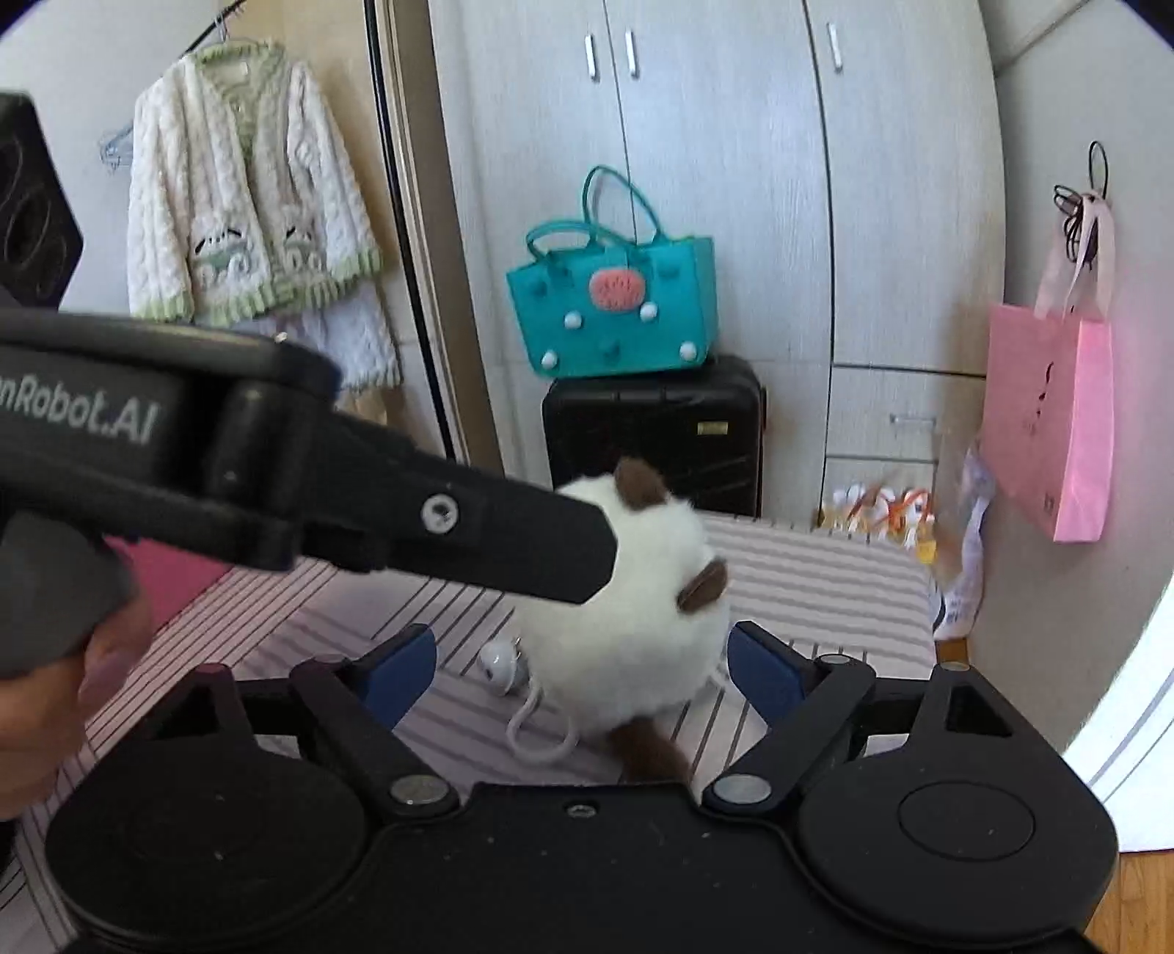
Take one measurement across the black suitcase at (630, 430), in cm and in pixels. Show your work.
True size ≈ 33.7 cm
Endpoints: (544, 426), (762, 437)
Size in pixels = √((762 - 544)² + (437 - 426)²) = 218 px
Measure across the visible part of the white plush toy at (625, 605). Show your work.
True size ≈ 8.2 cm
Endpoints: (603, 735), (649, 466)
Size in pixels = √((649 - 603)² + (735 - 466)²) = 273 px
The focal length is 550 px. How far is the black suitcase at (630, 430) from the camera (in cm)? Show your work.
Depth = focal length × true size / size in pixels = 550 × 33.7 / 218 = 85.0 cm
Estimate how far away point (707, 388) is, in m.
0.778
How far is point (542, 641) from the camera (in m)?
0.151
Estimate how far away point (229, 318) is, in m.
0.823
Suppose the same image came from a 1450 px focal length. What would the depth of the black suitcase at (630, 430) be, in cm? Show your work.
Depth = focal length × true size / size in pixels = 1450 × 33.7 / 218 = 224.2 cm
